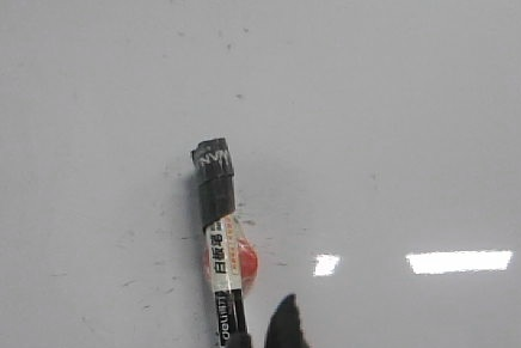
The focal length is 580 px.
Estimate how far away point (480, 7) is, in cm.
34.2
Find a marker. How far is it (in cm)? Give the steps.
Location: (213, 164)
Edge pixels: (206, 244), (238, 239)
Size in pixels = √((238 − 206)² + (244 − 239)²) = 32 px
Physical size ≈ 1.7 cm
Depth = focal length × physical size / size in pixels = 580 × 1.7 / 32 = 30.8 cm
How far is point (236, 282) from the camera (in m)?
0.303
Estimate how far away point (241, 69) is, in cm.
34.1
